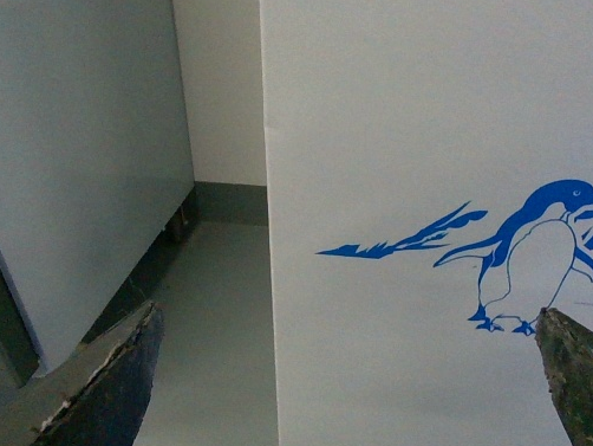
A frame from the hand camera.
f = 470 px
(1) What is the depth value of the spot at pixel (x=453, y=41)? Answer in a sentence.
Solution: It's 9.8 inches away.
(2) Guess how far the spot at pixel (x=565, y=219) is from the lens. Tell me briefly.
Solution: Estimated at 11.6 inches.
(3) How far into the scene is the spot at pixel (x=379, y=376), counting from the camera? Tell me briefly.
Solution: Depth: 15.3 inches.
